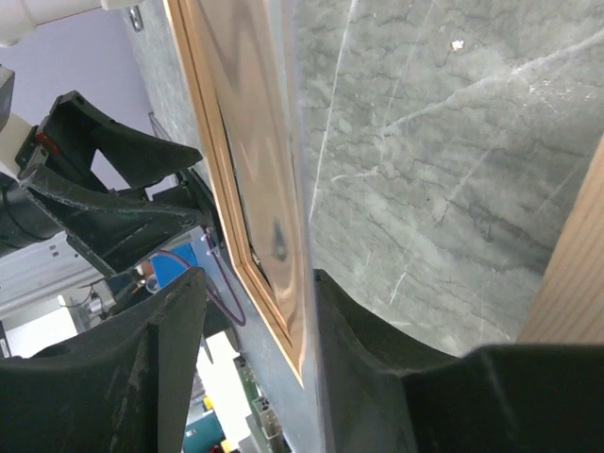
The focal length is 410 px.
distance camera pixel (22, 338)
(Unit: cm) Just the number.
103.1
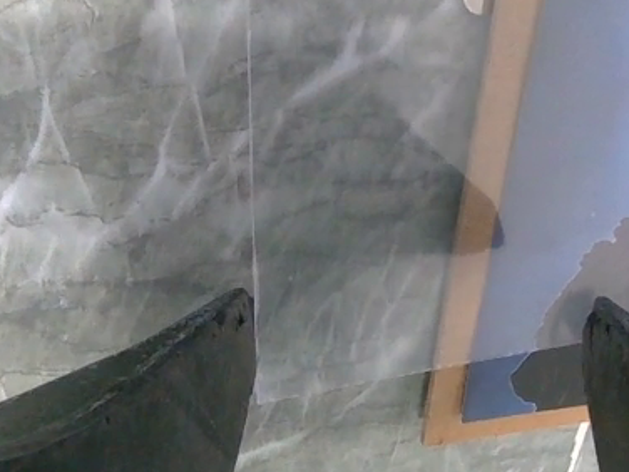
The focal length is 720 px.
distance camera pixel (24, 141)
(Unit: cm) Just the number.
13.4
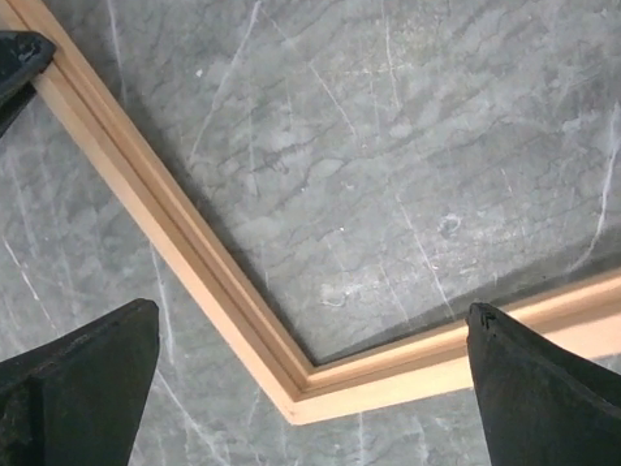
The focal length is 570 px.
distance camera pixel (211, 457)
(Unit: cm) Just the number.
38.1
